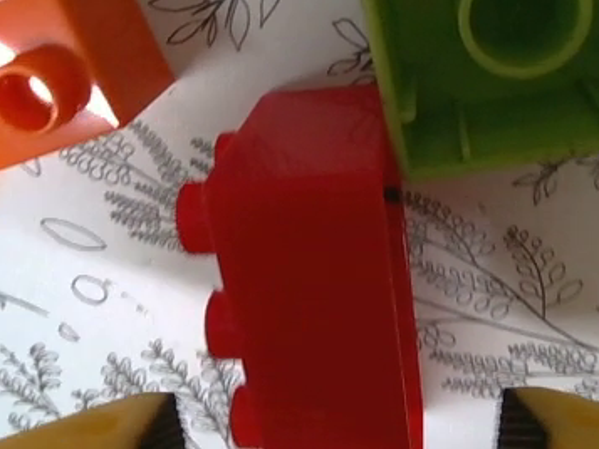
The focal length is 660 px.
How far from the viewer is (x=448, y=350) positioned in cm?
11.3

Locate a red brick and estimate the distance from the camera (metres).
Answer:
(321,305), 0.074 metres

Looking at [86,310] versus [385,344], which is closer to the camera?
[385,344]

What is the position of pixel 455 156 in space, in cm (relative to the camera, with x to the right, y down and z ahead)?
(1.7, -0.8, 7.2)

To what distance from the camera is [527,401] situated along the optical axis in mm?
84

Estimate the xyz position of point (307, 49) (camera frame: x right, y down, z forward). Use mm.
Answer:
(1, -25, 91)

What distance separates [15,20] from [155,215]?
41mm

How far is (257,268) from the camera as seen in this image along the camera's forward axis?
7.3 centimetres

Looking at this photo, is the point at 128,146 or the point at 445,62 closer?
the point at 445,62

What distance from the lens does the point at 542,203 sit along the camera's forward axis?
97 mm

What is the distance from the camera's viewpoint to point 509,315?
0.353 feet

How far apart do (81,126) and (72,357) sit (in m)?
0.062

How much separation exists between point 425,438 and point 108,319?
62 mm

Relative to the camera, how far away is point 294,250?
2.79 inches

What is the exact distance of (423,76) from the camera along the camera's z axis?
8.4 centimetres

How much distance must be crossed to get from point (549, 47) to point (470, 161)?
0.015 m

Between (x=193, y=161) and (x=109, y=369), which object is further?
(x=109, y=369)

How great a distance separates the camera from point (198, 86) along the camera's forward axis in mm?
97
